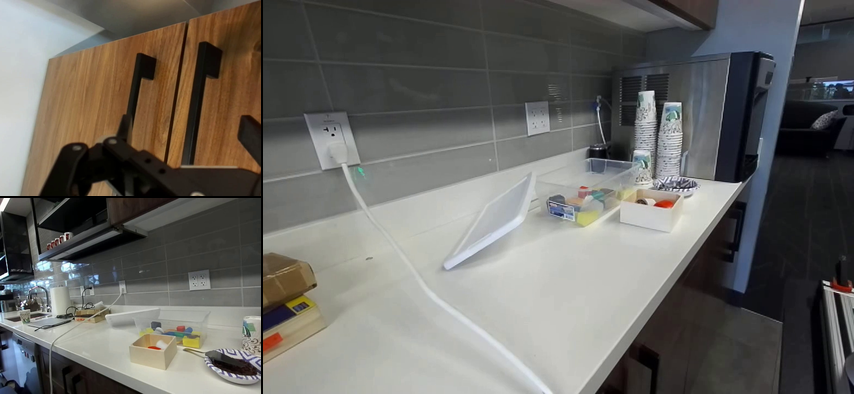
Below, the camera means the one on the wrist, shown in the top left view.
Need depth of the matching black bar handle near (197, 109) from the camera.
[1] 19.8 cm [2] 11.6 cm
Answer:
1
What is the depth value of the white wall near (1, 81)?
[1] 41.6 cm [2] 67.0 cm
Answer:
2
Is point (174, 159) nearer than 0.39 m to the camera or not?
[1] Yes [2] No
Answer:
1
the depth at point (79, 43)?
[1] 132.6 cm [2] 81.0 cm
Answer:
2
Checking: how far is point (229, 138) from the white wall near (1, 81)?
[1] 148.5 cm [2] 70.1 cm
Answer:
2
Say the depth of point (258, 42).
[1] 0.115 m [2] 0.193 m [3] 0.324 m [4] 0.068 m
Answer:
2
